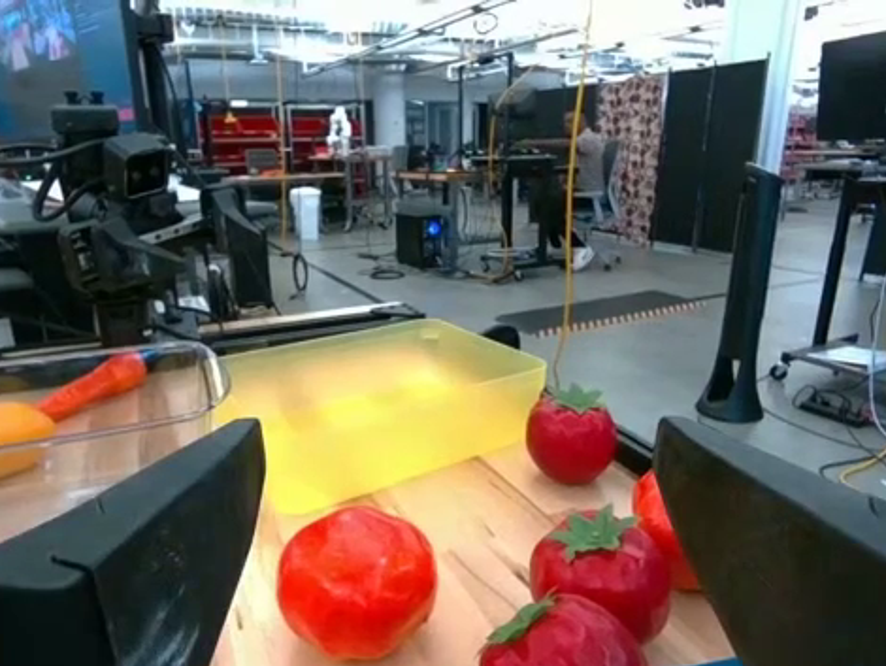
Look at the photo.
Prompt: Suppose a lens blur is added that grows stronger with distance from the camera. Which of the red tomato at (355, 563) or the red pepper at (76, 397) would be less blurred?
Response: the red tomato

Prompt: To stack the red tomato at (355, 563) on top of the red pepper at (76, 397), which way across the picture must the red tomato at (355, 563) be moved, right or left?
Response: left

Prompt: If the red tomato at (355, 563) stays put and the red pepper at (76, 397) is nudged sideways toward it, is the red pepper at (76, 397) nudged right or left?
Response: right

